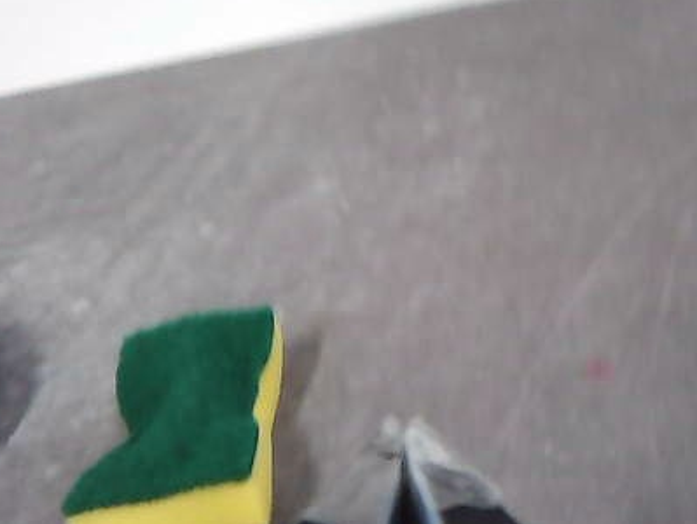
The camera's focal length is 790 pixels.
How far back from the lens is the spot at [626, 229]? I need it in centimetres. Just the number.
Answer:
36.6
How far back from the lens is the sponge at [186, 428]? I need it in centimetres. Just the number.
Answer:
28.4
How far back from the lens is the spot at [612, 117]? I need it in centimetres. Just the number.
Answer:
46.5
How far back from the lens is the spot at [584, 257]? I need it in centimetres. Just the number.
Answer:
35.8
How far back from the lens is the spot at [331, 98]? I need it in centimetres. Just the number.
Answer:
62.5
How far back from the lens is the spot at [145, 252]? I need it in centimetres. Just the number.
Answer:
48.9
